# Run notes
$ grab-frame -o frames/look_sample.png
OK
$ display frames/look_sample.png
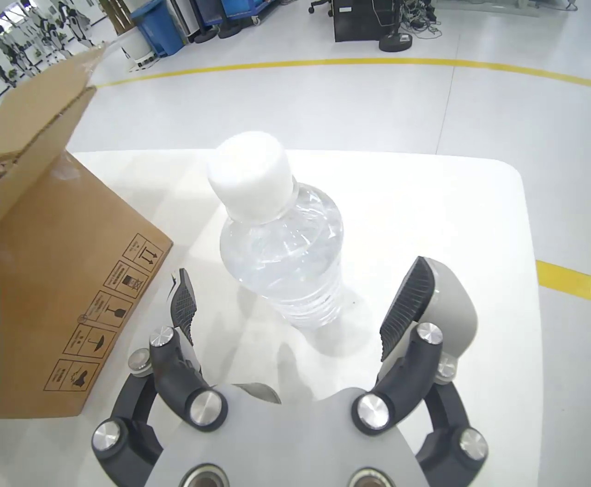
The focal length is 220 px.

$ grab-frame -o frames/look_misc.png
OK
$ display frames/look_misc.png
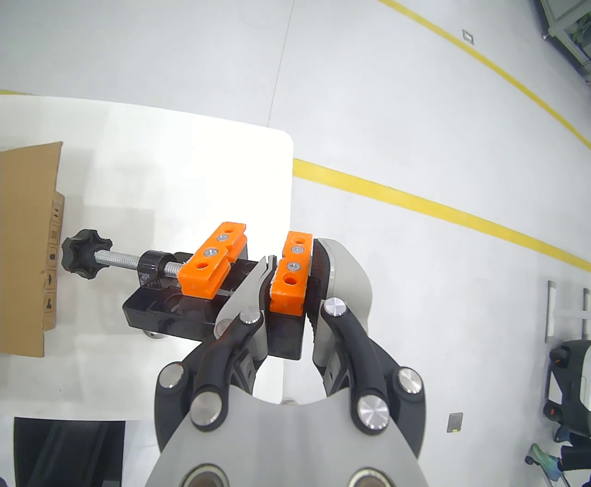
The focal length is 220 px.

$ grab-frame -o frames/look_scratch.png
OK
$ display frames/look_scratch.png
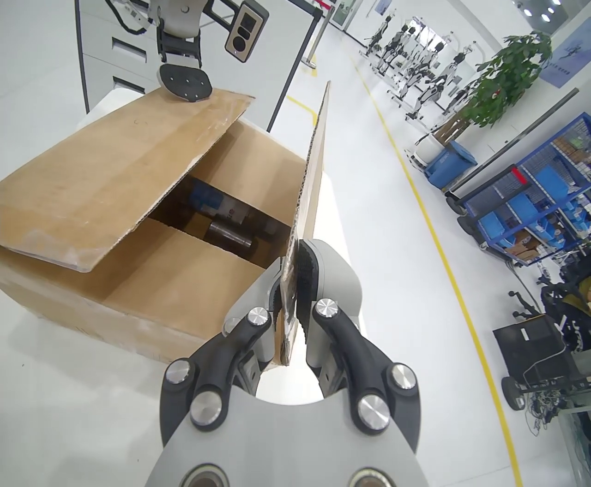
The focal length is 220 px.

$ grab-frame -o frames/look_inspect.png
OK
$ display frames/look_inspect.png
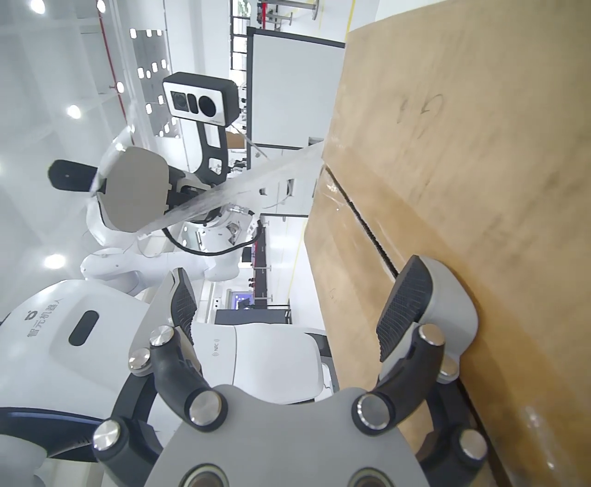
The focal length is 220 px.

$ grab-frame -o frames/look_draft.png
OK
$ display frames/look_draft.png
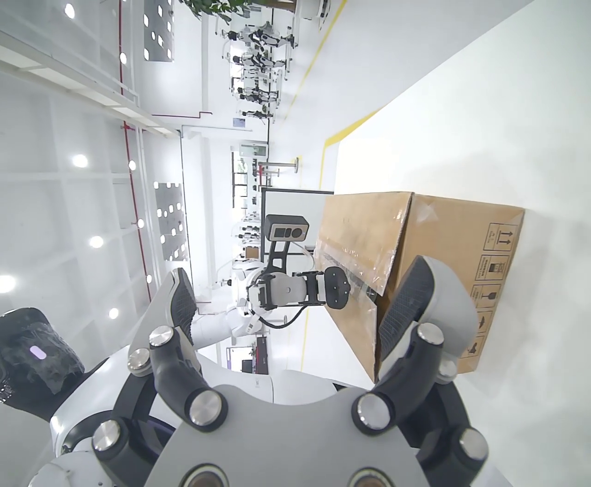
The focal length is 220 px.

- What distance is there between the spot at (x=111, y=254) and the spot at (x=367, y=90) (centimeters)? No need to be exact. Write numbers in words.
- five hundred twenty-three centimetres
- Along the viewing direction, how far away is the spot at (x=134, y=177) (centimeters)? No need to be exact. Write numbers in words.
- five hundred centimetres
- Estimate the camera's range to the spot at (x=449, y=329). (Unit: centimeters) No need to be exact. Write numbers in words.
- seven centimetres
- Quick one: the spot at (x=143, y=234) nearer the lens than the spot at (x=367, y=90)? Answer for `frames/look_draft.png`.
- no
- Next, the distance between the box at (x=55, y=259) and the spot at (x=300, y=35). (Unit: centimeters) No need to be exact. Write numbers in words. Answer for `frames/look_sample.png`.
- two hundred ninety-two centimetres
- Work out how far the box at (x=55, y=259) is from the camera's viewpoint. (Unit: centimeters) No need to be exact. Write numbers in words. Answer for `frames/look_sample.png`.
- nineteen centimetres
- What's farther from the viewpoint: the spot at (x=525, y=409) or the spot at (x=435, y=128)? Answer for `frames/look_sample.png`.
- the spot at (x=435, y=128)
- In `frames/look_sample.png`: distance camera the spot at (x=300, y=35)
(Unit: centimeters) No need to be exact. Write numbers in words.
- two hundred thirteen centimetres
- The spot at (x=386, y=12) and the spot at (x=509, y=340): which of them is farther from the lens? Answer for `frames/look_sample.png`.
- the spot at (x=386, y=12)
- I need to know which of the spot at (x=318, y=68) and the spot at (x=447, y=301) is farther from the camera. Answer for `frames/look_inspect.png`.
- the spot at (x=318, y=68)
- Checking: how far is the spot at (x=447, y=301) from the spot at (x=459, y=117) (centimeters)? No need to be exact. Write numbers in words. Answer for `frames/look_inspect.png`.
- eight centimetres
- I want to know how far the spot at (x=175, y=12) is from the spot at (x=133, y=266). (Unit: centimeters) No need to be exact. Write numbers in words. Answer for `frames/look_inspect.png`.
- five hundred seventy-one centimetres
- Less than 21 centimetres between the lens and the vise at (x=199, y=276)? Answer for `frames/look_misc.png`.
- yes
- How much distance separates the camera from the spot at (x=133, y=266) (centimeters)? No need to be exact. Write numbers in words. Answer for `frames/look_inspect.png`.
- fifty-five centimetres
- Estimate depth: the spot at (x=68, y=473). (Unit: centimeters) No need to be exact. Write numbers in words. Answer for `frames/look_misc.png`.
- forty-seven centimetres
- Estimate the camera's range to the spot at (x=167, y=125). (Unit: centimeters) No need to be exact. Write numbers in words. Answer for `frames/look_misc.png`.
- forty-three centimetres
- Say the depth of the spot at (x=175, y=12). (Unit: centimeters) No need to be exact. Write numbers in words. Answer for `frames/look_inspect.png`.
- three hundred sixty-nine centimetres
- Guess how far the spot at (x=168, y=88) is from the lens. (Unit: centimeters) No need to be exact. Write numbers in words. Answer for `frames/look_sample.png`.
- two hundred eleven centimetres
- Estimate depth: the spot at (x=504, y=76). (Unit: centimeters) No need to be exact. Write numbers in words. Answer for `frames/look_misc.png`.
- one hundred eighty-six centimetres
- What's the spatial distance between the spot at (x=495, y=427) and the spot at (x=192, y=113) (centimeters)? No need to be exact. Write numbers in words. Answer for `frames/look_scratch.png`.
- two hundred twenty-three centimetres
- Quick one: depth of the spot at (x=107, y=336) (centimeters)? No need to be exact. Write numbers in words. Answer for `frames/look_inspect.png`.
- thirty-seven centimetres
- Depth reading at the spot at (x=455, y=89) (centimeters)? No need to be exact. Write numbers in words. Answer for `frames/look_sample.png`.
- one hundred thirty-four centimetres
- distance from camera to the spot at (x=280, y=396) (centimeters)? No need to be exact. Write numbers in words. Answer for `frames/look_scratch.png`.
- thirty-one centimetres
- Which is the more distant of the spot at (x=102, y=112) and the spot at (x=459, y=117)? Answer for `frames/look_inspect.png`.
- the spot at (x=102, y=112)
